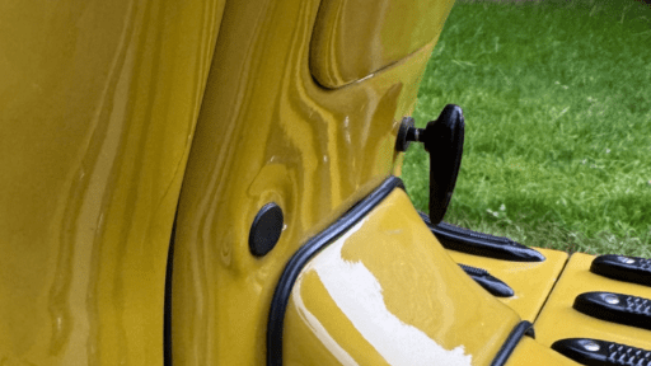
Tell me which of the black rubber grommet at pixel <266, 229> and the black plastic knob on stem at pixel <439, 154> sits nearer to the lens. black rubber grommet
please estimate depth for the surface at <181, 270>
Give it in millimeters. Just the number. 554
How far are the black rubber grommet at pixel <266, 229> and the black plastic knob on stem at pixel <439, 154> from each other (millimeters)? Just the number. 151
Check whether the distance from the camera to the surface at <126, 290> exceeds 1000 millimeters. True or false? False
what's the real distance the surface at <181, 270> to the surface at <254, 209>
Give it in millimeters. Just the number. 42
